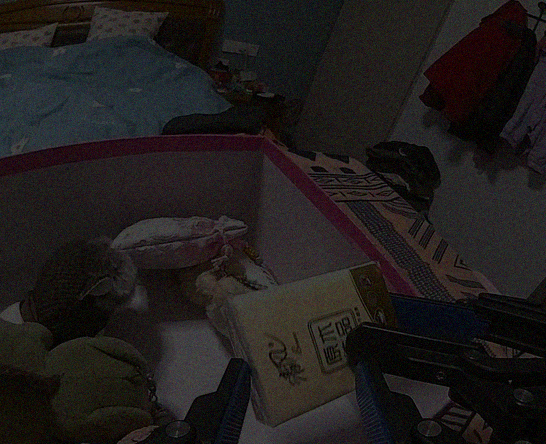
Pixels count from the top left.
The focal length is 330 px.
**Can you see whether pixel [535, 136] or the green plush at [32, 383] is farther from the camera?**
pixel [535, 136]

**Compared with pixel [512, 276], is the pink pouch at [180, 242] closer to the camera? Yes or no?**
yes

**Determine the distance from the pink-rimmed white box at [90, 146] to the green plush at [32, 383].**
15 cm

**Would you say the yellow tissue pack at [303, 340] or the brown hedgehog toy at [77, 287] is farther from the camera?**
the brown hedgehog toy

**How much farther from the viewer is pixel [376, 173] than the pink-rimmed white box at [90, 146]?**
132 cm

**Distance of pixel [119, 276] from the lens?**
17 cm

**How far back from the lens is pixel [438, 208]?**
148 cm

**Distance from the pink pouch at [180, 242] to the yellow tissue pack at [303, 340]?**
11 cm

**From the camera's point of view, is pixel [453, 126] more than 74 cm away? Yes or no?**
yes

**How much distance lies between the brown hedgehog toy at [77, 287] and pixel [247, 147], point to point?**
16 cm

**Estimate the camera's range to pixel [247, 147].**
26 cm

